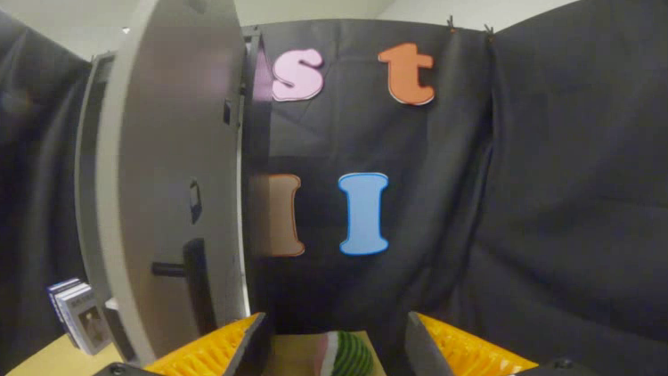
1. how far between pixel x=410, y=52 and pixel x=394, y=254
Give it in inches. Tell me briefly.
Roughly 32.9 in.
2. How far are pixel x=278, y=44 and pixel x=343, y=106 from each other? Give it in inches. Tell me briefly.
Roughly 14.9 in.
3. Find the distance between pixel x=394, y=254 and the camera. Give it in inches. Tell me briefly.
About 38.2 in from the camera.
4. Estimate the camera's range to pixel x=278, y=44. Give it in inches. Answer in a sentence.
It's roughly 37.3 in from the lens.
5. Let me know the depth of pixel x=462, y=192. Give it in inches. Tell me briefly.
About 37.1 in from the camera.
